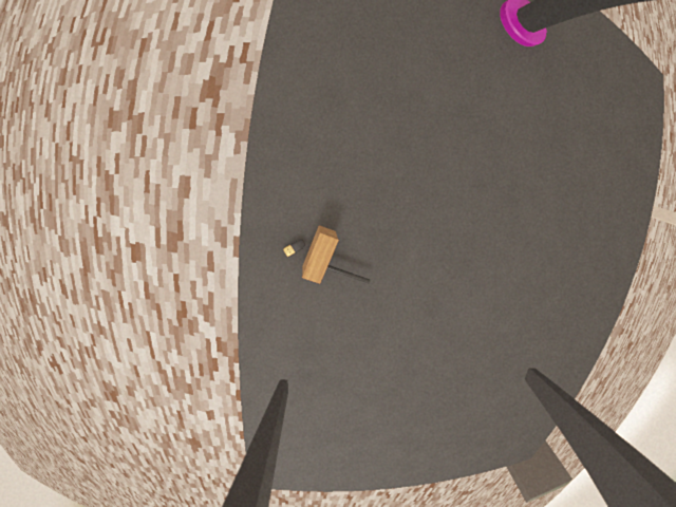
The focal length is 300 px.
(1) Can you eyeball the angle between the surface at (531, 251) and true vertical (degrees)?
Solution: Roughly 90°
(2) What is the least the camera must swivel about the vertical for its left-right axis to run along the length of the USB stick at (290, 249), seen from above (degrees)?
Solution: Roughly 28°
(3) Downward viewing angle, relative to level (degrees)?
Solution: Roughly 71°
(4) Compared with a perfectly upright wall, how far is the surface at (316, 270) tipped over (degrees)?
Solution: Roughly 90°
